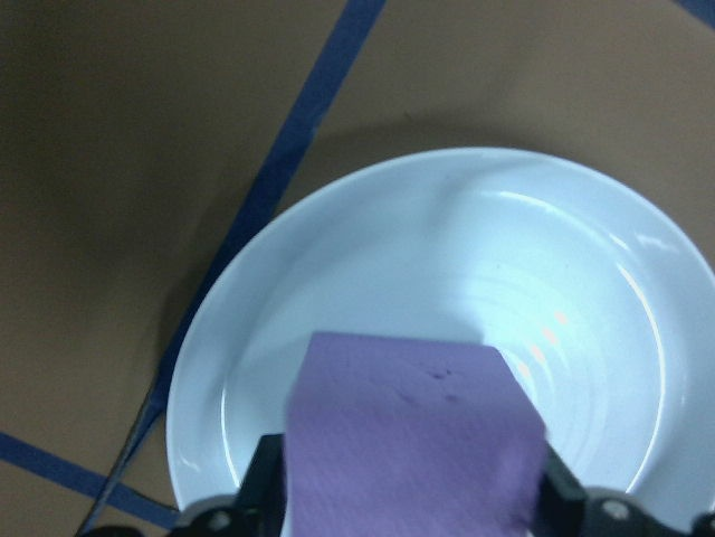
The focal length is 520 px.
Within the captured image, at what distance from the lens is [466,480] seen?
13.1 cm

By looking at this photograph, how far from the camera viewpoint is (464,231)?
177 mm

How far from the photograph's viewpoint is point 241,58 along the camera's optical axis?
16.1cm

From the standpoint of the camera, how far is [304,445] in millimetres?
132

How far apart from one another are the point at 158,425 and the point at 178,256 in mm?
65

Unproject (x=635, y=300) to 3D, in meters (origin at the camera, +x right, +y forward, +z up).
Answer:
(0.099, 0.187, -0.012)

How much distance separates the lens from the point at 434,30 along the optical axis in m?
0.162

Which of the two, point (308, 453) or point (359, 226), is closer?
point (308, 453)

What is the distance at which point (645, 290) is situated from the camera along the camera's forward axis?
0.185 m

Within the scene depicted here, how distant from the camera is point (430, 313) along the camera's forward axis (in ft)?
0.606

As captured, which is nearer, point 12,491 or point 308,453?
point 308,453

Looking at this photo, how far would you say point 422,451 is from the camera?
132mm

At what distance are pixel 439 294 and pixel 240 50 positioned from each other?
103mm

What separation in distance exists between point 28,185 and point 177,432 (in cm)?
9.6

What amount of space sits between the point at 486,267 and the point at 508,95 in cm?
5.8

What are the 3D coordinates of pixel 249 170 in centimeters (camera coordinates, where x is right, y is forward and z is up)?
(-3.7, 17.2, 3.2)

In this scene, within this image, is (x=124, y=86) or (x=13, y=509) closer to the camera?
(x=124, y=86)
